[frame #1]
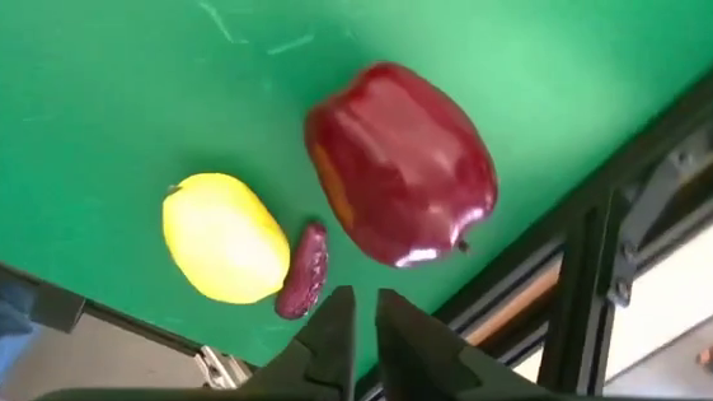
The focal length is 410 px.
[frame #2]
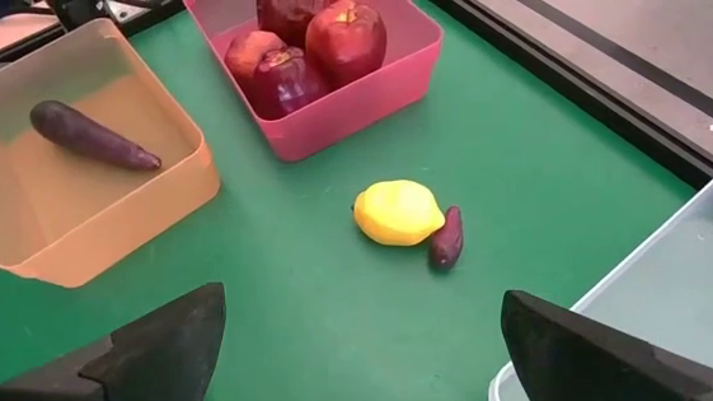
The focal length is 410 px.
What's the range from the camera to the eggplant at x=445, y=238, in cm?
31.8cm
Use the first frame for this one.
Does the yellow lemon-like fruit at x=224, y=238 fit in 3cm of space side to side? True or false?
false
